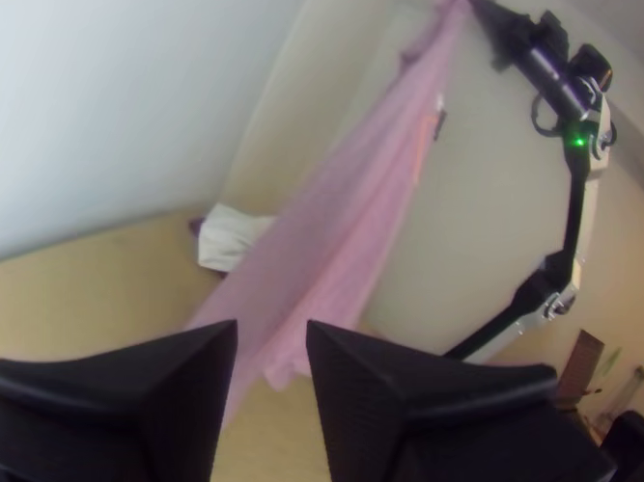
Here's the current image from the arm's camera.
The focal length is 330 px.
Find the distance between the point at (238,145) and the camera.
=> roughly 112.4 cm
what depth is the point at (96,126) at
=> roughly 53.0 cm
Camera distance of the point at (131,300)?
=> roughly 49.4 cm
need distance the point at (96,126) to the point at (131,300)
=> roughly 36.4 cm
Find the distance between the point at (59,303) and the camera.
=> roughly 39.3 cm
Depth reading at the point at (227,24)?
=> roughly 69.6 cm
